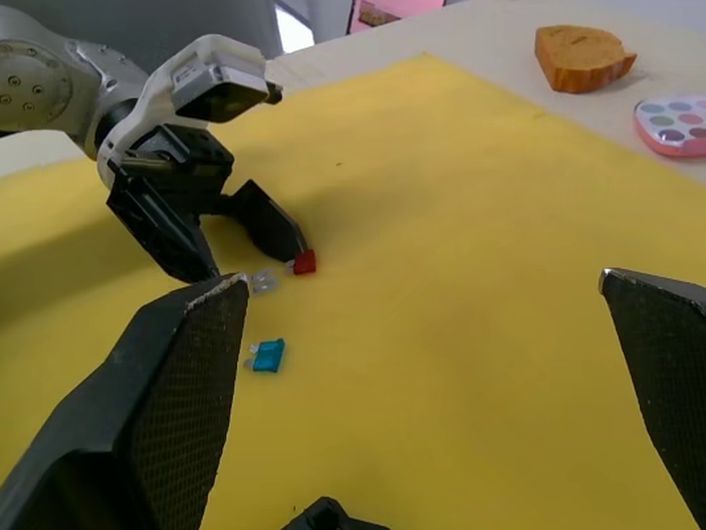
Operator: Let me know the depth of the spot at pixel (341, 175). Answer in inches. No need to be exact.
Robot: The spot at pixel (341, 175) sits about 15 in away.
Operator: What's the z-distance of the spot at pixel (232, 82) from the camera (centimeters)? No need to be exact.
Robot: About 25 cm from the camera.
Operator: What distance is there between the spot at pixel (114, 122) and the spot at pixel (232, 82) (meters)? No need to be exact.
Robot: ~0.09 m
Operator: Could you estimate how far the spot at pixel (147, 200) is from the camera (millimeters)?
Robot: Its depth is about 270 mm.
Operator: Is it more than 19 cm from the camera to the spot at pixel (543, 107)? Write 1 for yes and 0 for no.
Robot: 1
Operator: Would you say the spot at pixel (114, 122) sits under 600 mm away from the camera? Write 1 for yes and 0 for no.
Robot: 1
